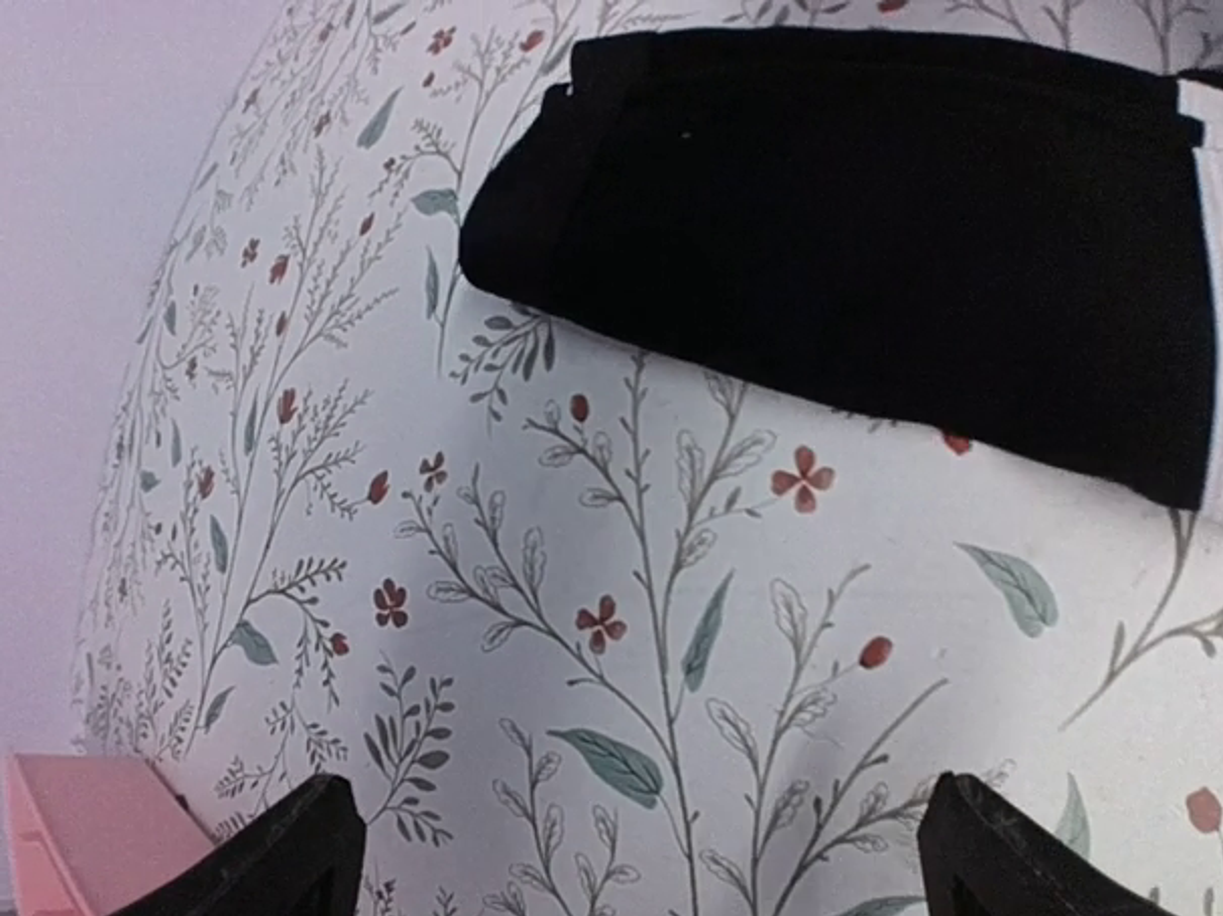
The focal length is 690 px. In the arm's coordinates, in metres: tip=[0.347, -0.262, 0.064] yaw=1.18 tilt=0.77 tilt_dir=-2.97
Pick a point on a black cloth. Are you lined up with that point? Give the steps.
Black cloth: at (935, 231)
Where the gripper would land if it went straight down: (767, 745)
Gap right in the image ≈ 0.048 m
Gap up in the image ≈ 0.106 m
Image right, in the arm's axes = (cos(yaw), sin(yaw)) = (cos(1.18), sin(1.18)) = (0.381, 0.925)
Image up, in the arm's axes = (-sin(yaw), cos(yaw)) = (-0.925, 0.381)
Move = gap right × image right + gap up × image up = 0.048 × (0.381, 0.925) + 0.106 × (-0.925, 0.381) = (-0.080, 0.085) m
Target = tip + move = (0.347, -0.262) + (-0.080, 0.085) = (0.267, -0.177) m
Distance to move = √((-0.080)² + 0.085²) = 0.117 m
Lined up (within 0.02 m)? 0.117 ≥ 0.02, so no
